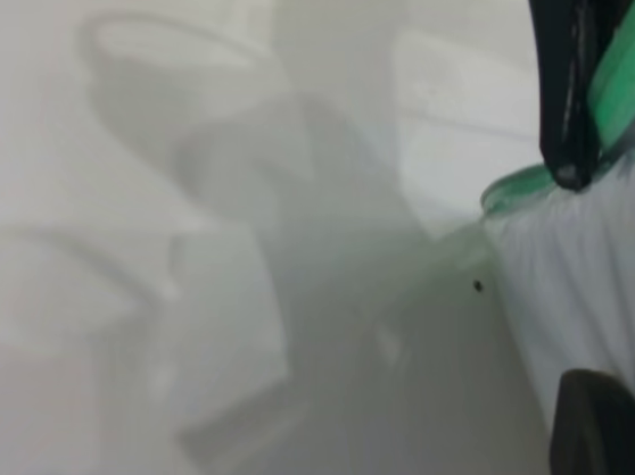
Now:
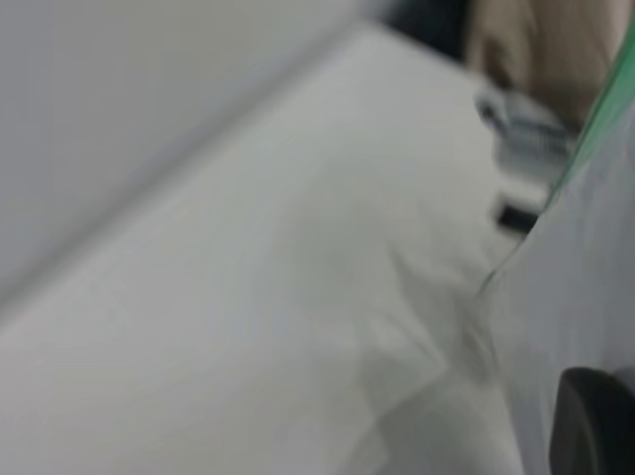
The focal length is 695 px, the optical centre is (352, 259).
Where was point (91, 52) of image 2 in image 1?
out of view
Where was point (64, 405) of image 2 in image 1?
out of view
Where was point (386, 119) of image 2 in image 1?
out of view
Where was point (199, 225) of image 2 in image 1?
out of view
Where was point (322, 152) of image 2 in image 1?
out of view
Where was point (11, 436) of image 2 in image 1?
out of view
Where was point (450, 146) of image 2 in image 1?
out of view
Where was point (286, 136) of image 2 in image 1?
out of view
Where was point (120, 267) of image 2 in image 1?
out of view
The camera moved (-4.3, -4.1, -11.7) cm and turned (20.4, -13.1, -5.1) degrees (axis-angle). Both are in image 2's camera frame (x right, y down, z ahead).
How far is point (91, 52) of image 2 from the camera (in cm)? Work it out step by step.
In image 1: out of view, so can't triangulate
Depth by eye: about 36.3 cm
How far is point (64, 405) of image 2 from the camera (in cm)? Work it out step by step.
In image 1: out of view, so can't triangulate
Depth by eye: about 32.7 cm
